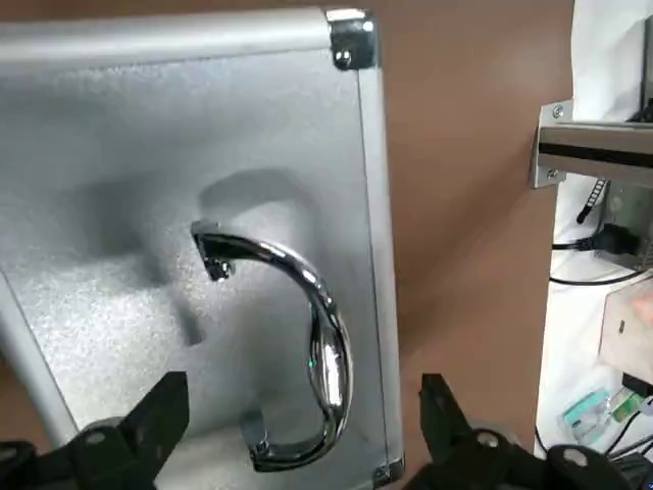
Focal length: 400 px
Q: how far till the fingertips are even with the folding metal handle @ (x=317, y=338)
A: 0.6cm
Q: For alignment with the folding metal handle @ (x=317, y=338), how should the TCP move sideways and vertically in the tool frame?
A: right: 0.4cm, up: 1.5cm
